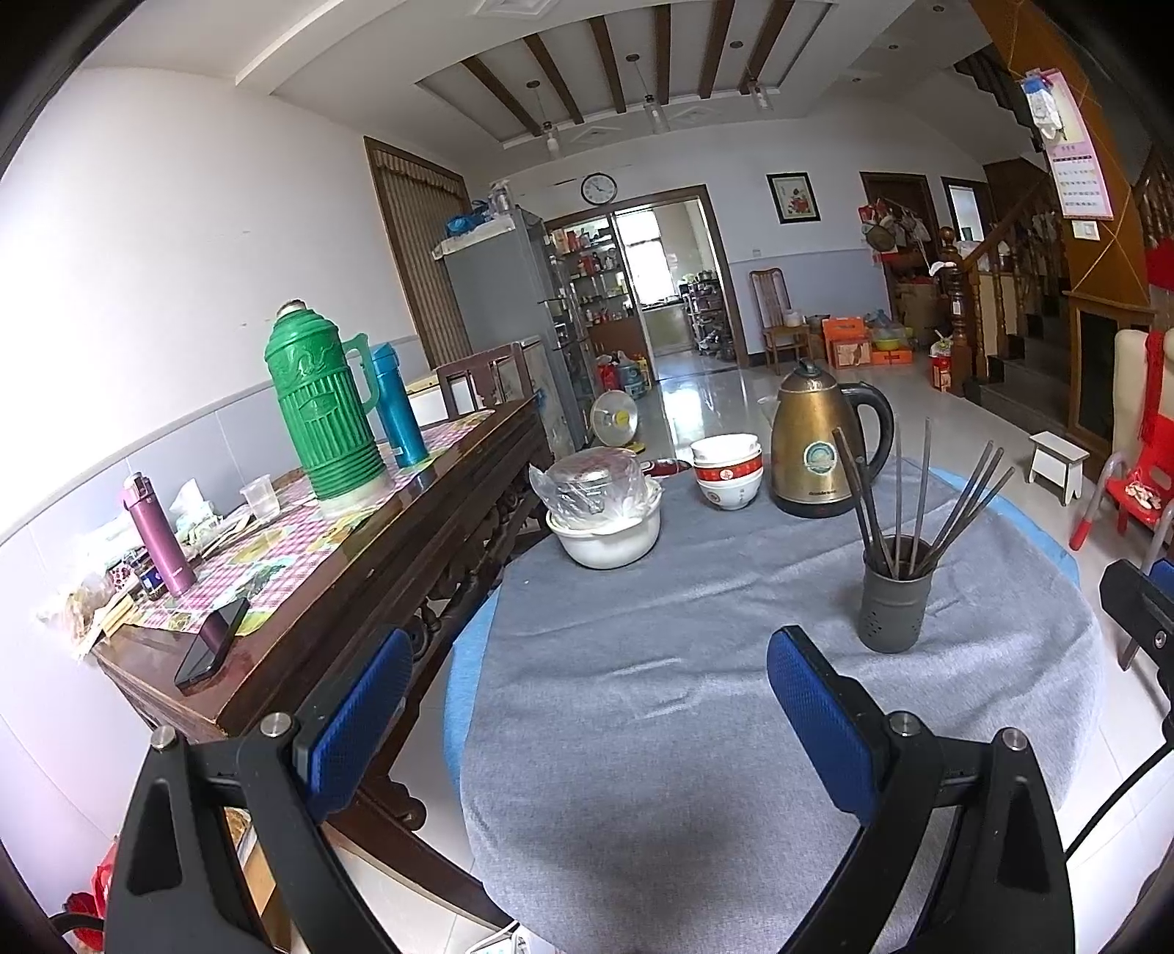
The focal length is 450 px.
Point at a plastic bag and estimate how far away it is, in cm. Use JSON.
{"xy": [593, 488], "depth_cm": 63.1}
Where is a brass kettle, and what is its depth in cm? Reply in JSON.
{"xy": [808, 485], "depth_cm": 62.8}
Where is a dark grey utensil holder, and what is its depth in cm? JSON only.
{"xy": [890, 604], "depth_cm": 35.5}
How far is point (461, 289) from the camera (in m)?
2.85
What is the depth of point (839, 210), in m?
3.50
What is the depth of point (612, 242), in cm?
422.6
